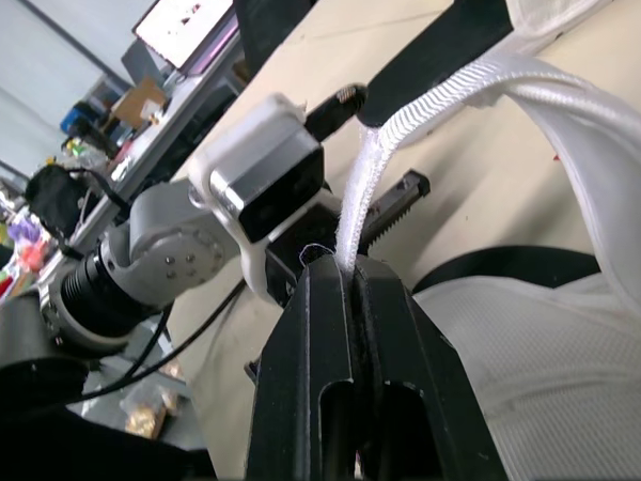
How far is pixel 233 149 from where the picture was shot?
0.494 ft

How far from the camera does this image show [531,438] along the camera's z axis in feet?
0.396

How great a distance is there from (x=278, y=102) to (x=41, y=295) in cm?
21.5

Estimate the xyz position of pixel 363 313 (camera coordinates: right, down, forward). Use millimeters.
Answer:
(8, 13, 74)

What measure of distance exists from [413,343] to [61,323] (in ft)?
0.839

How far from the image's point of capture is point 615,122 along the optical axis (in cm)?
8.7

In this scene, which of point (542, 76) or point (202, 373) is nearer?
point (542, 76)

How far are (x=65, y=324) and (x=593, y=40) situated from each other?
363 millimetres

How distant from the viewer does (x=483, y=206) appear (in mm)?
237

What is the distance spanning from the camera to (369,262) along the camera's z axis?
91 mm

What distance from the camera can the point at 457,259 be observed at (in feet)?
0.693

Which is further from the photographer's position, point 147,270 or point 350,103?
point 147,270

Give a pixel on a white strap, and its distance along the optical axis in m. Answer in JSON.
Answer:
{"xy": [369, 181], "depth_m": 0.092}

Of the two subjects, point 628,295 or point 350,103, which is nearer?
point 628,295

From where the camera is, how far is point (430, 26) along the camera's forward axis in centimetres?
36.7

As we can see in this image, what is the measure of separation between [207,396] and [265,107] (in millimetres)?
241

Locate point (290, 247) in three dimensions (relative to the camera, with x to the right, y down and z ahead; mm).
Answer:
(-13, 3, 184)

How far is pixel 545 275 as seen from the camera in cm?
17.1
